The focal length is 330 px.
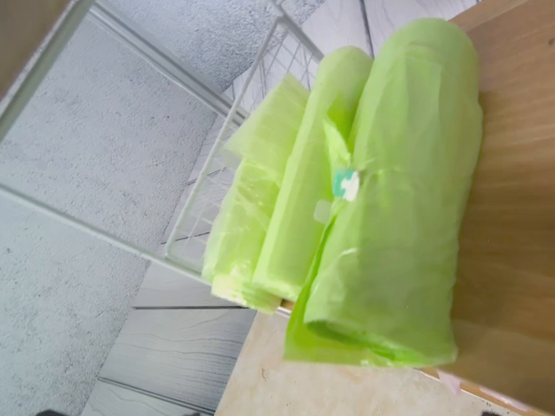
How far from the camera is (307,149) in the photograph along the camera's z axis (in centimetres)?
15.8

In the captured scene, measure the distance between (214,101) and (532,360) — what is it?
0.71 meters

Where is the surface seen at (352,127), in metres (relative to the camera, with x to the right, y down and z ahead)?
(0.034, -0.032, 0.142)

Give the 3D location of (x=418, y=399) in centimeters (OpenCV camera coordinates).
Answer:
(16.4, 20.8, 33.9)

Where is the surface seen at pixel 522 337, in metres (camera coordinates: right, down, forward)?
(0.077, 0.038, 0.087)

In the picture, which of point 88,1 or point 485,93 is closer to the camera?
point 485,93

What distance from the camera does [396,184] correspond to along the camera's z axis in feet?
0.34

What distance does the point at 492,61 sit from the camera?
14.8cm

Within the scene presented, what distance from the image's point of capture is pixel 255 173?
0.642 feet

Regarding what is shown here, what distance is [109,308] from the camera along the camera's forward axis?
2.150ft

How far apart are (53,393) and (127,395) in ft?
0.36

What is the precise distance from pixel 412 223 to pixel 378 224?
1.1 cm

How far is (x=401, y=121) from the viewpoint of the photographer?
11.5 cm

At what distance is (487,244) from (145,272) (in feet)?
2.19

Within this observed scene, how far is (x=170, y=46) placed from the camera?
26.20 inches

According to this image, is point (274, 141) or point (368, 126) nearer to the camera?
point (368, 126)

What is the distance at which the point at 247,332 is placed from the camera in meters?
0.77

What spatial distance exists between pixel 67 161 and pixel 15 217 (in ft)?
0.36

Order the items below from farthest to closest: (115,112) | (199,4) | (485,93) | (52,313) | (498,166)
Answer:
1. (115,112)
2. (52,313)
3. (199,4)
4. (485,93)
5. (498,166)

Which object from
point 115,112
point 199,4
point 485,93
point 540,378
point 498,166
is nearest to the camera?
point 540,378

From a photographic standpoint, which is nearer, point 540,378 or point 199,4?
point 540,378

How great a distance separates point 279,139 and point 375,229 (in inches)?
4.24

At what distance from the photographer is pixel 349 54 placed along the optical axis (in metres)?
0.17
